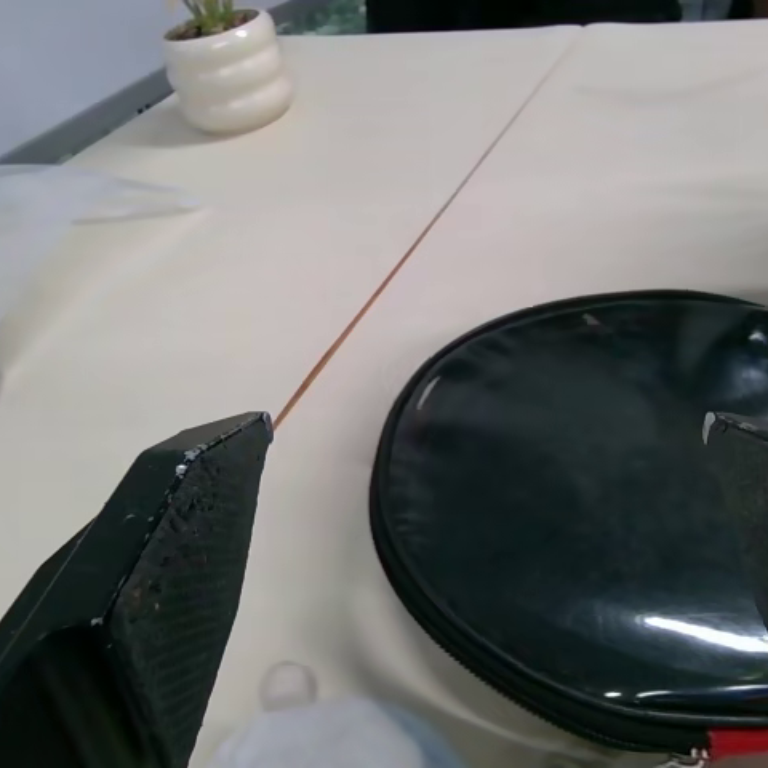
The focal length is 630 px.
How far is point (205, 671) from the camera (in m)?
0.074
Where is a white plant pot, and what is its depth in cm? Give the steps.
Pixel: (229, 80)
Edge pixels: (178, 93), (282, 63)
Size in pixels = √((282 − 178)² + (93 − 63)²) = 108 px
True size ≈ 8.7 cm
Depth = focal length × true size / size in pixels = 630 × 8.7 / 108 = 50.8 cm
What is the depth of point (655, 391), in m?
0.230
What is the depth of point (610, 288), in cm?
29.5
